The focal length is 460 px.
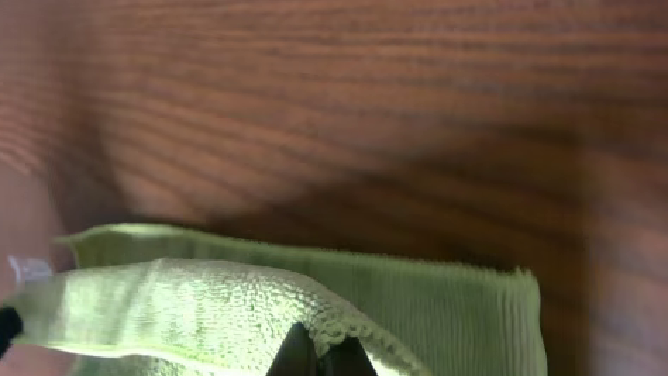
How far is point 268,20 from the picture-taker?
201 mm

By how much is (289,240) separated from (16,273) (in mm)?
323

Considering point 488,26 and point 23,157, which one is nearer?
point 488,26

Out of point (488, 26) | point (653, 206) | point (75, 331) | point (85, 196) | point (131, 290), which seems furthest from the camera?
point (85, 196)

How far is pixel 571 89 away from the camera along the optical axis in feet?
0.45

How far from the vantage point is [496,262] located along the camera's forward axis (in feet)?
0.50

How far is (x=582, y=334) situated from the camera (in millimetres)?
140

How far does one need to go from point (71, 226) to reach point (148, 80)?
0.14 m

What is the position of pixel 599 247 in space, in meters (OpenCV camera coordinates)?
(0.077, 0.017, 0.136)

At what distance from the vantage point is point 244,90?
21.2 cm

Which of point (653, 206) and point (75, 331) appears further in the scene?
point (75, 331)

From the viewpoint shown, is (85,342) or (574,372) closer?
(574,372)

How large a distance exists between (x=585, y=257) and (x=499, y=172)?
0.04 m

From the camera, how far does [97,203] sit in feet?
0.97

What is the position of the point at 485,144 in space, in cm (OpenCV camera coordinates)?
(4.9, -1.4, 15.2)

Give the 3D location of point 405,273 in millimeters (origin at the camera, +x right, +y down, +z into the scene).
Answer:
(26, 32, 171)

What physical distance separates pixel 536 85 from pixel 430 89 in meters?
0.03

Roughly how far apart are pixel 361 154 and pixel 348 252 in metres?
0.04

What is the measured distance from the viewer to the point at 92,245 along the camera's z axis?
0.29m

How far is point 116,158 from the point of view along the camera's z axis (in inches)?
11.01

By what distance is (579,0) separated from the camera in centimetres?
13.3

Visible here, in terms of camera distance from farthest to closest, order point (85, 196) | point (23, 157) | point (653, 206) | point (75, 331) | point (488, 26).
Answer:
point (23, 157) → point (85, 196) → point (75, 331) → point (488, 26) → point (653, 206)
